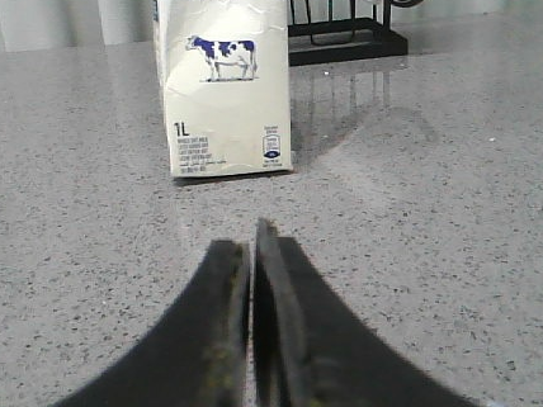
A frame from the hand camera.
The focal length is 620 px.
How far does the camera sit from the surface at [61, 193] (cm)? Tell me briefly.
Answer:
It's about 36.9 centimeters away.
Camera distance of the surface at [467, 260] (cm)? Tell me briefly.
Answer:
About 28.5 centimeters.
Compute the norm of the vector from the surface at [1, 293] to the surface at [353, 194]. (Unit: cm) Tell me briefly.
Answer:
It comes to 18.3 centimeters.
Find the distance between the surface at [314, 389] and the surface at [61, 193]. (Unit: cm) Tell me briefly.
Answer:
It's about 32.7 centimeters.
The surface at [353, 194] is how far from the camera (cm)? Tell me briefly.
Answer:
Its depth is about 34.6 centimeters.
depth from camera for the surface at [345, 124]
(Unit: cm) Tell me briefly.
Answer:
The depth is 44.4 centimeters.
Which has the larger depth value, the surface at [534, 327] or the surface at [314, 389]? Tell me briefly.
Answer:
The surface at [534, 327] is further away.
